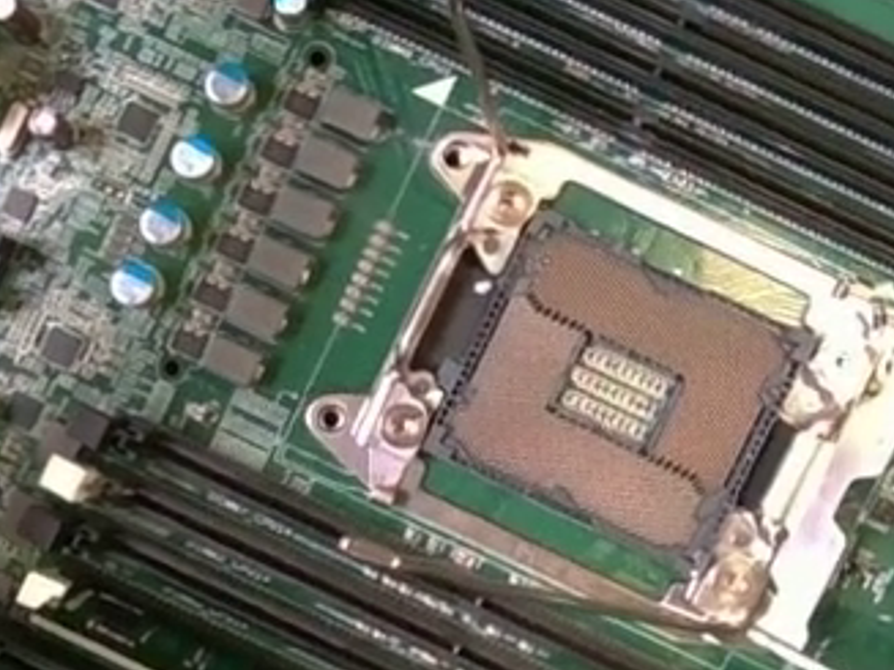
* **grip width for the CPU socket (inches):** 3
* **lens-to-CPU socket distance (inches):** 8
